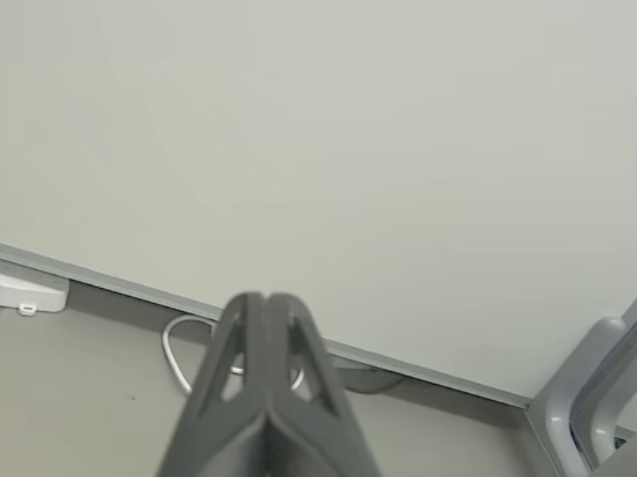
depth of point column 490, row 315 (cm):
85.3
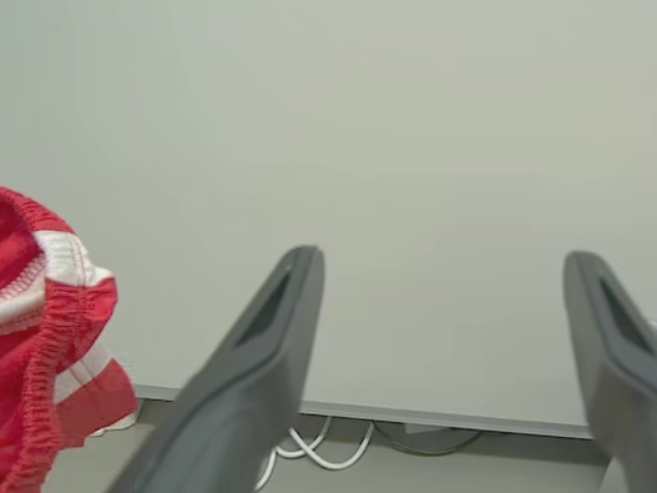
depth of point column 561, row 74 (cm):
57.6
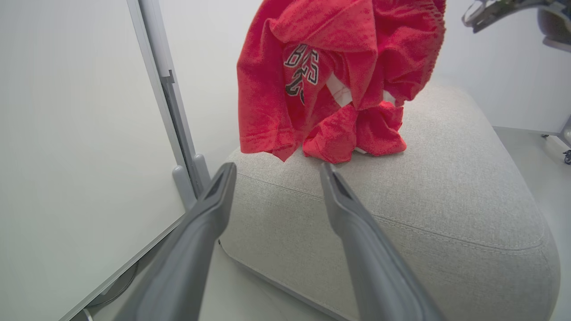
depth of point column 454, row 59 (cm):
104.1
